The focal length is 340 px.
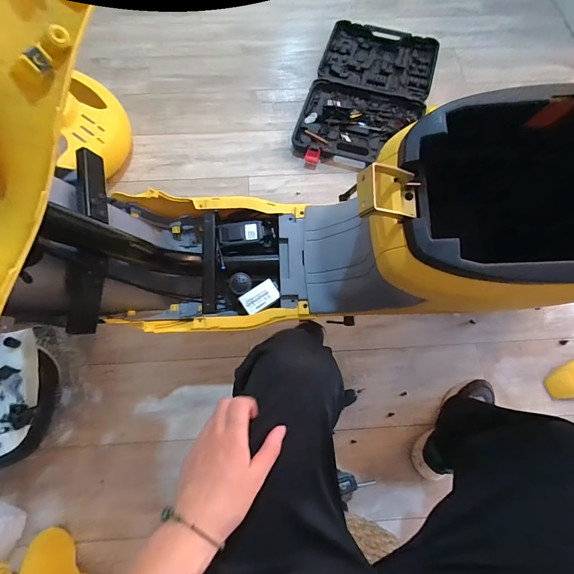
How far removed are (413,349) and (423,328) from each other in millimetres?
115

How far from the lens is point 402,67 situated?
4.128 ft

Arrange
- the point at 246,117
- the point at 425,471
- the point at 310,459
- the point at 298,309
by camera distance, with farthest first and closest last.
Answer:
the point at 246,117, the point at 425,471, the point at 298,309, the point at 310,459

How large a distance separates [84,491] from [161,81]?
1337mm

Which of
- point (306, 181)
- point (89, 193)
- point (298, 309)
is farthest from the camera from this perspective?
point (306, 181)

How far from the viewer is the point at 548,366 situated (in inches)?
35.12

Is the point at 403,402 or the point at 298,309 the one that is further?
the point at 403,402

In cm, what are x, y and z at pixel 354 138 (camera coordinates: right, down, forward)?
(23.1, -50.9, 114.8)

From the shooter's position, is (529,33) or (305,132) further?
(529,33)

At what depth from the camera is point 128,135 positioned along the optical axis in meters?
1.087

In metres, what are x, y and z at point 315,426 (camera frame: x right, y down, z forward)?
(0.033, 0.160, 0.385)

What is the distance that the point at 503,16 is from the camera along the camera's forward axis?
1.373 metres

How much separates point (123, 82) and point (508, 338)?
152.4cm

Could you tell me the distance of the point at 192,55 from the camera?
1.318 meters

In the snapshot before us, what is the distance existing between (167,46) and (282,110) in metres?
0.557

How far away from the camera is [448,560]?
47.8 centimetres

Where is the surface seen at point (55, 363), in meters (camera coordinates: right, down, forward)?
(-0.565, 0.187, 0.820)

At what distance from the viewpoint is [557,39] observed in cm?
131.2

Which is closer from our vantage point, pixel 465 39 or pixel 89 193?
pixel 89 193

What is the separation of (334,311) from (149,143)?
3.045 feet

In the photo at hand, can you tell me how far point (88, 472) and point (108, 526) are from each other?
0.127m

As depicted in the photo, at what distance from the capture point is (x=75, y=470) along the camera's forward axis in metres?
0.787

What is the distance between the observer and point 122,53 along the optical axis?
127.6 centimetres
